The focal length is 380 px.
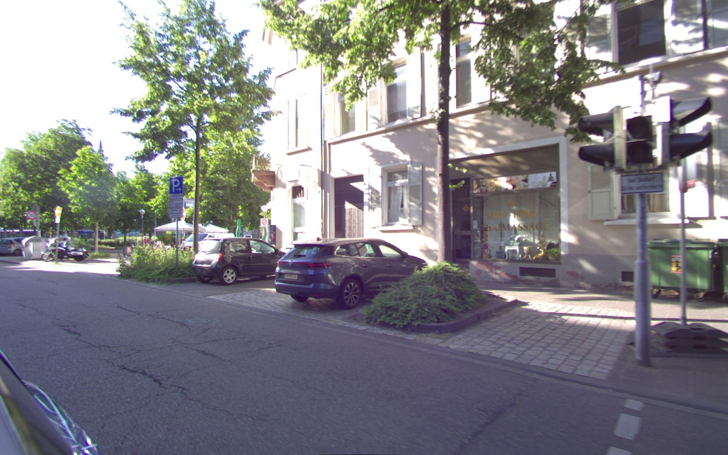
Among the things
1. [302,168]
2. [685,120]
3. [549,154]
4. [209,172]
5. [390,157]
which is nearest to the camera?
[685,120]

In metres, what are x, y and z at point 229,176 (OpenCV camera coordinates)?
(-12.33, -4.57, 36.16)

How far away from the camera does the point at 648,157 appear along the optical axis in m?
9.62

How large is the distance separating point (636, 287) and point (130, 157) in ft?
57.4

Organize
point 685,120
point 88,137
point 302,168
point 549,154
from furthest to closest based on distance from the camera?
point 88,137 > point 302,168 > point 549,154 > point 685,120

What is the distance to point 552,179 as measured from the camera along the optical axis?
36.0 ft

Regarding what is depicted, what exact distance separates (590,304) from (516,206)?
425 cm

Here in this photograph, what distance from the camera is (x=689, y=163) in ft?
13.8

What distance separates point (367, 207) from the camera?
15.3 metres

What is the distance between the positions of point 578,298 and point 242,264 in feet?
31.5

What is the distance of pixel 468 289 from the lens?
24.0ft

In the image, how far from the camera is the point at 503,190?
11.9 metres

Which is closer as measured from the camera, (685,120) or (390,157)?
(685,120)

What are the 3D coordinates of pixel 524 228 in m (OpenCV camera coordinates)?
(5.33, 0.06, 12.14)

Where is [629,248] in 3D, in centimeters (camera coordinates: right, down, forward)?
(694, 57, 969)

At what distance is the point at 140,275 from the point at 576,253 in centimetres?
1442

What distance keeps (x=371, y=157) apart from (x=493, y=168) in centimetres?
502

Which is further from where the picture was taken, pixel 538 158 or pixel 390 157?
pixel 390 157

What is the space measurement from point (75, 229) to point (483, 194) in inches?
1507

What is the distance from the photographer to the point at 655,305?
27.5 feet

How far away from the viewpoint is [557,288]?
10682 mm

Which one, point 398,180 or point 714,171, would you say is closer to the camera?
point 714,171

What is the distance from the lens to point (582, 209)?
34.1 ft
